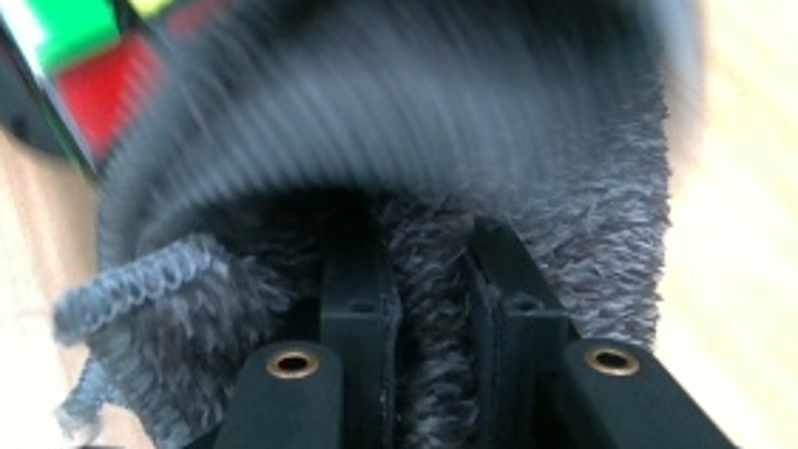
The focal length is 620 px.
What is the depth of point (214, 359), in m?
0.09
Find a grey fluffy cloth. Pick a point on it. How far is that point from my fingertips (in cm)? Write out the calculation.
Where the fingertips would meet: pixel (414, 254), depth ≈ 11.2 cm
Grey fluffy cloth: pixel (430, 75), depth ≈ 8.5 cm
Forward = object depth − fingertip depth = 8.5 − 11.2 = -2.7 cm
Right of the fingertips ≈ 0.0 cm
Down from the fingertips ≈ -2.6 cm
Straight-line distance = √(forward² + right² + down²) = √((-2.7)² + 0.0² + (-2.6)²) = 3.7 cm
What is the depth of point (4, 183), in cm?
20.0
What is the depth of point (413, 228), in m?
0.09
